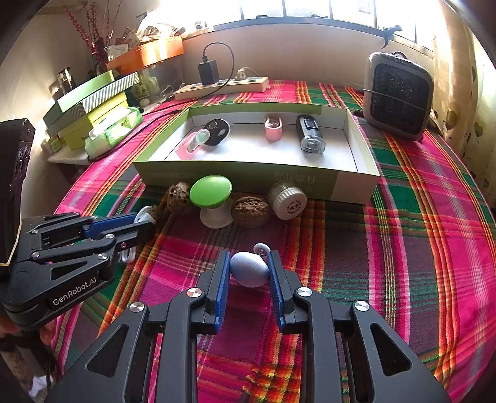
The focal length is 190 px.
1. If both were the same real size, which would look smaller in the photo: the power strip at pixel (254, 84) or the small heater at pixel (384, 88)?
The power strip.
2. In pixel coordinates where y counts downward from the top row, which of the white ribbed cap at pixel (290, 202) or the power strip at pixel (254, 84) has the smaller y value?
The power strip.
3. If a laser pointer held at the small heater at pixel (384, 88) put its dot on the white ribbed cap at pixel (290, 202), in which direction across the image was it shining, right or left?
Left.
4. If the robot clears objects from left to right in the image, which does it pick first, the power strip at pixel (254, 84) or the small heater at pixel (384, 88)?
The power strip.
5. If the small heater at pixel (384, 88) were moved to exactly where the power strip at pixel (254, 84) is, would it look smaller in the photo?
Yes.
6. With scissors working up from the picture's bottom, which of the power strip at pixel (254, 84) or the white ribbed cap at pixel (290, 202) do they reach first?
The white ribbed cap.
